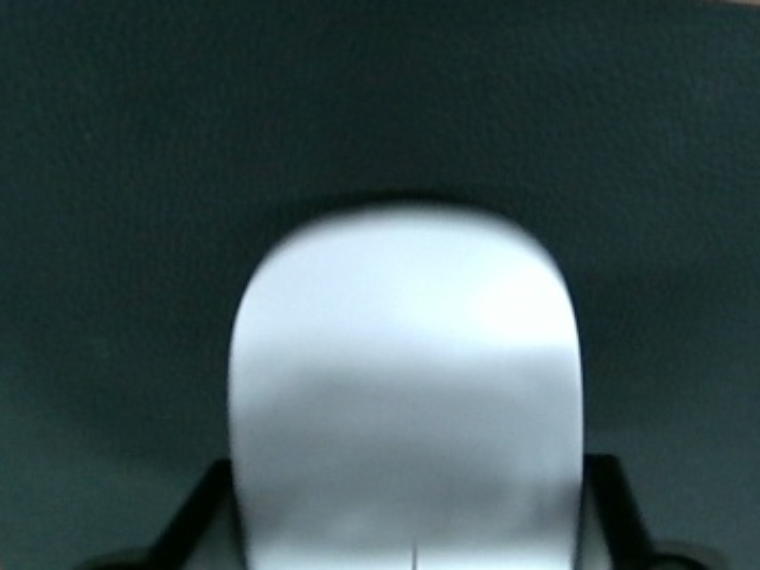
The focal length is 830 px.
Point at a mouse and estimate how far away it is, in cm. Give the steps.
Pixel: (408, 436)
Edges: (229, 444), (581, 444)
Span in pixels = 581 − 229 = 352 px
True span ≈ 6.1 cm
Depth = focal length × true span / span in pixels = 830 × 6.1 / 352 = 14.4 cm
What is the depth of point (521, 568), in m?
0.153
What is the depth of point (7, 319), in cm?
15.9
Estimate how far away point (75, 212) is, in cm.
14.7
